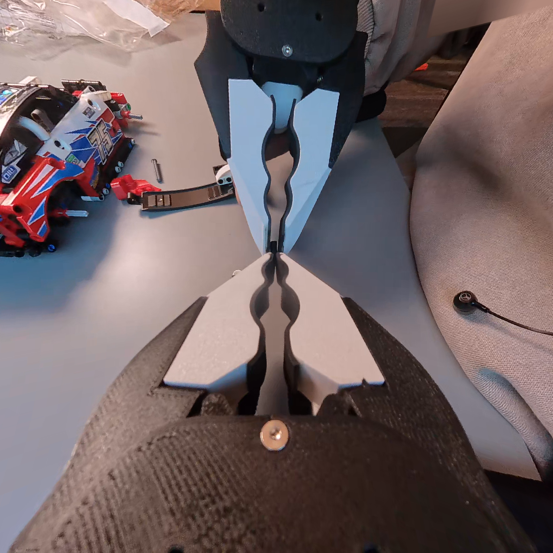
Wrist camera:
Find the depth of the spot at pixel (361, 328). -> Its depth is about 8.2 cm.
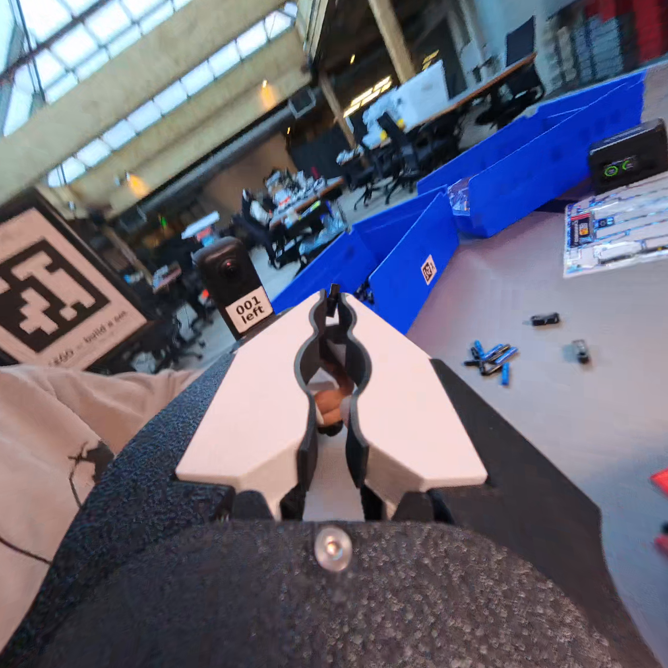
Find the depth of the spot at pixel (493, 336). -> Its depth is about 33.3 cm.
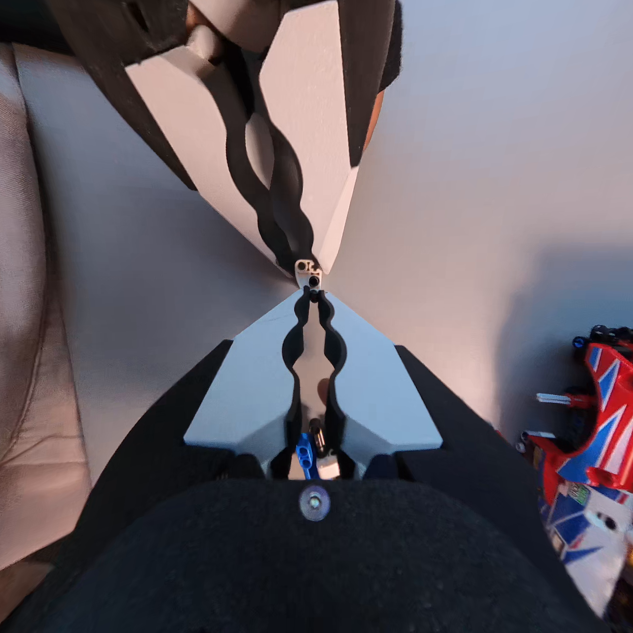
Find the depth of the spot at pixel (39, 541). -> Its depth is about 19.8 cm.
